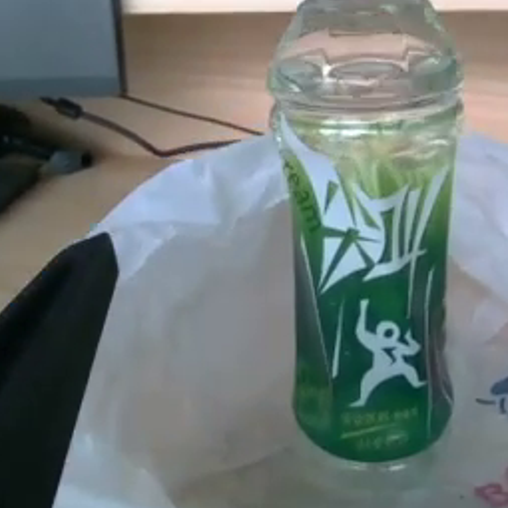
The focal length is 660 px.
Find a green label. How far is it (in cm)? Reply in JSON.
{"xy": [371, 198], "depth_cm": 22.1}
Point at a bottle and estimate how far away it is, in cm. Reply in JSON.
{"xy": [365, 66], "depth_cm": 20.4}
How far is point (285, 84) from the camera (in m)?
0.214
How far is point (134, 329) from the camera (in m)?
0.240
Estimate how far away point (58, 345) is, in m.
0.092
